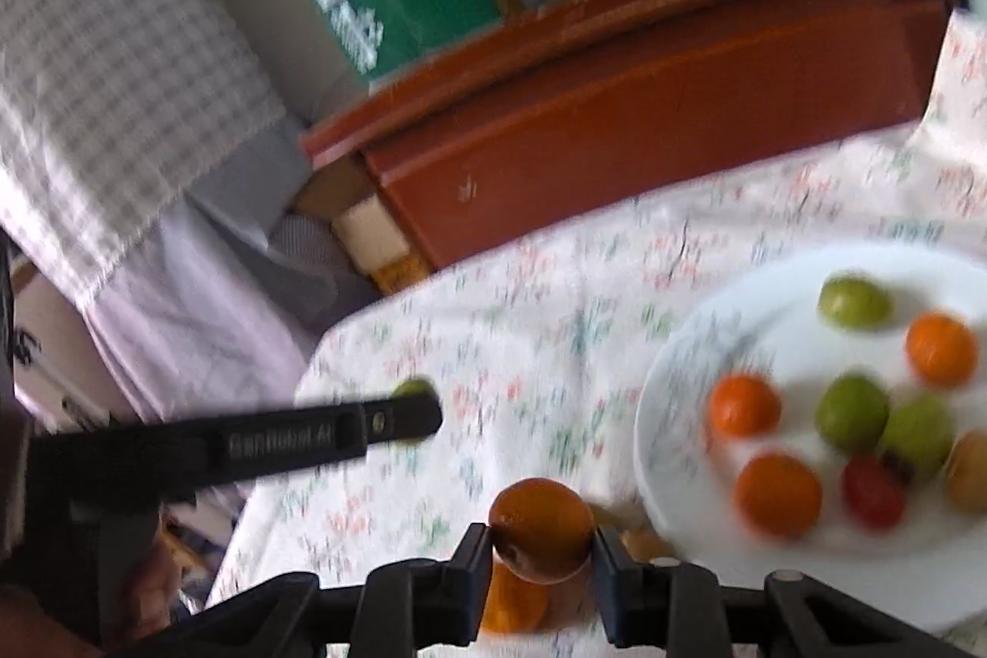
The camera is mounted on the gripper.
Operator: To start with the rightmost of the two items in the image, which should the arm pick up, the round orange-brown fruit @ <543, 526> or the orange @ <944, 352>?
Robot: the orange
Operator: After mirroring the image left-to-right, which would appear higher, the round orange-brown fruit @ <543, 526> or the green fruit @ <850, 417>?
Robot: the green fruit
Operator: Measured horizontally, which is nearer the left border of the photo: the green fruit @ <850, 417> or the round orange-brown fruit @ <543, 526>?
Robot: the round orange-brown fruit
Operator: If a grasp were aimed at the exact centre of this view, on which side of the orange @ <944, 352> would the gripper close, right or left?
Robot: left
